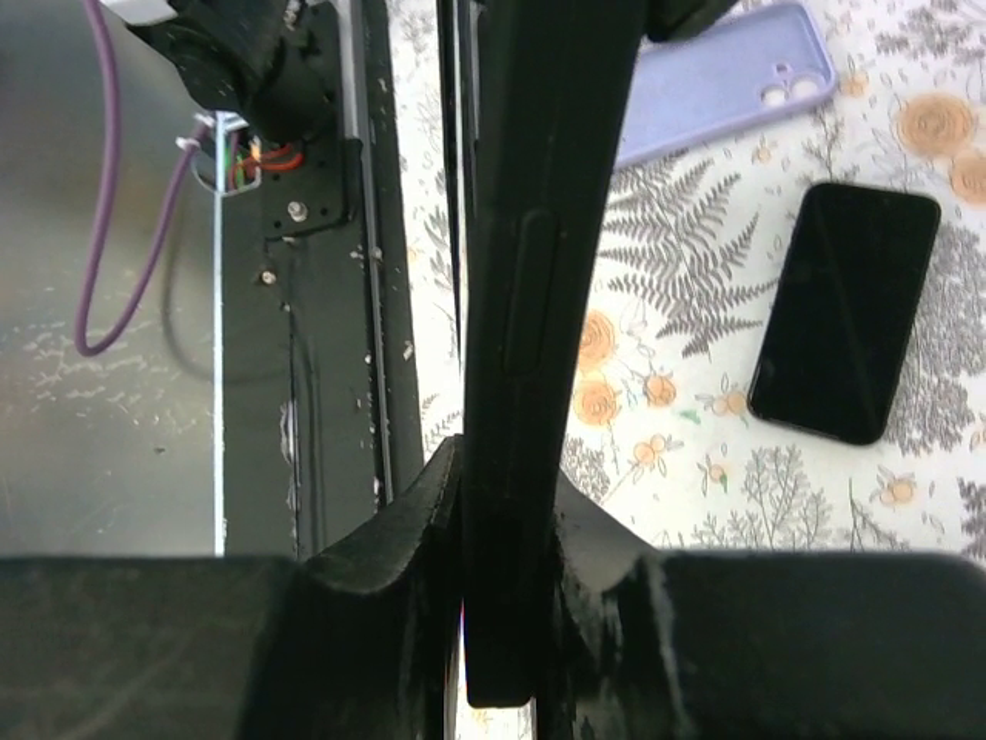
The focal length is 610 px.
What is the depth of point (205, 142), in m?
0.500
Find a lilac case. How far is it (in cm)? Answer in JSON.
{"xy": [758, 68], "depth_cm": 38.0}
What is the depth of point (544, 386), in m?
0.068
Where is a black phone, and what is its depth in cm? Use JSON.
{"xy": [837, 338], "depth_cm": 33.4}
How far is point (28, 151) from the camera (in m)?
0.559
